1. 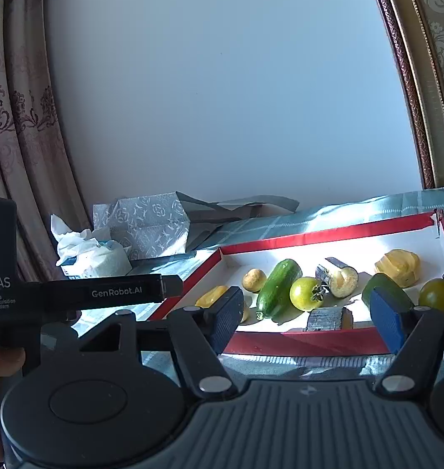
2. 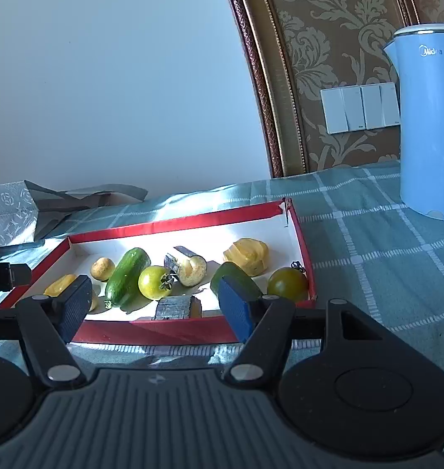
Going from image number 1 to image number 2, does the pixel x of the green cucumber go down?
yes

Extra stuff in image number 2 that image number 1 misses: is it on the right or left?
right

